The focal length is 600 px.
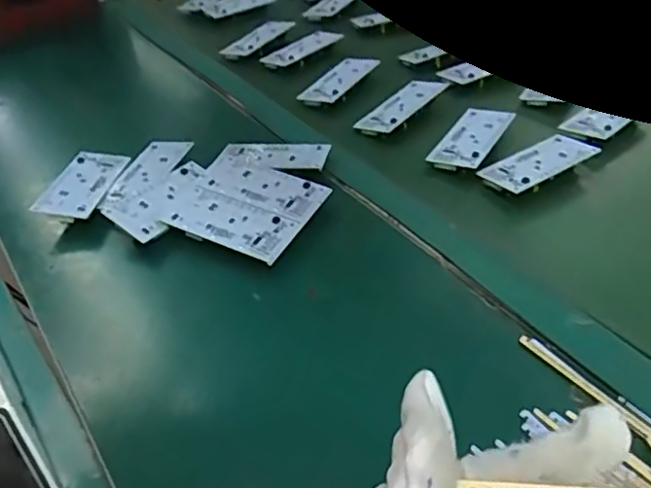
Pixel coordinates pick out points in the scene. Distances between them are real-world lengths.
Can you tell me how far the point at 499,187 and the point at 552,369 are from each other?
0.21 metres

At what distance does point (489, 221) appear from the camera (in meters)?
0.55

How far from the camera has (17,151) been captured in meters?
1.13

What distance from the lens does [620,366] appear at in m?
0.41

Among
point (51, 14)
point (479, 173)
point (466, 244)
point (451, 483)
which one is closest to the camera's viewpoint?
point (451, 483)

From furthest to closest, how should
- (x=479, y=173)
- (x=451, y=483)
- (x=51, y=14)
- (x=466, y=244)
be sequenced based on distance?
1. (x=51, y=14)
2. (x=479, y=173)
3. (x=466, y=244)
4. (x=451, y=483)

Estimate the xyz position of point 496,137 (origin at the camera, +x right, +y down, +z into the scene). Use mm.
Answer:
(179, -111, 623)

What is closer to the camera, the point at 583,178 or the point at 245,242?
the point at 245,242

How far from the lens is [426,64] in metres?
0.79

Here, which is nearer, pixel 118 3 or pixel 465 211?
pixel 465 211

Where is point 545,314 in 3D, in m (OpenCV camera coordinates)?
(0.167, 0.054, 0.454)

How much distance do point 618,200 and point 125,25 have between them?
0.90m

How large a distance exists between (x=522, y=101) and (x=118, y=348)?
524 millimetres

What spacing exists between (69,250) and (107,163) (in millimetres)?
107

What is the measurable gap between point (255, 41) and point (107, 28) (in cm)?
37.4

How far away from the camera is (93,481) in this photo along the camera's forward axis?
454 mm

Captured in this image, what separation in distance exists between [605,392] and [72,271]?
48.8 centimetres

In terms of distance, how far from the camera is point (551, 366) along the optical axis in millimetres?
421

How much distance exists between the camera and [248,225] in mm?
544

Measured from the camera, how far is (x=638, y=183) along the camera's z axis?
0.58 meters

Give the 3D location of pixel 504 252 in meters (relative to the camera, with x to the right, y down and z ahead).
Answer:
(0.153, 0.007, 0.512)

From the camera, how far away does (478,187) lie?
0.58m

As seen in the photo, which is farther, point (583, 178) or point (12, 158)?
point (12, 158)
